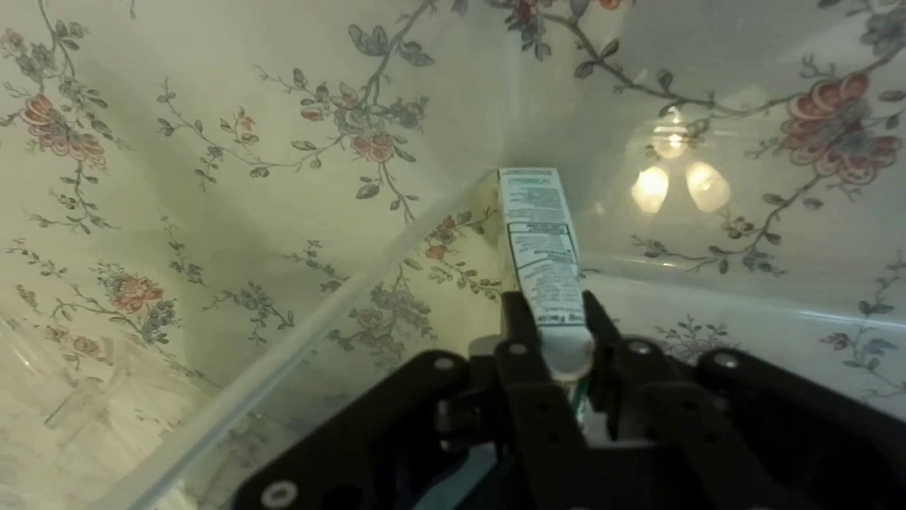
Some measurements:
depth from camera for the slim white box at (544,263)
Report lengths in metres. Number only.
0.160

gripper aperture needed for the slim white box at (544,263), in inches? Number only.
0.8

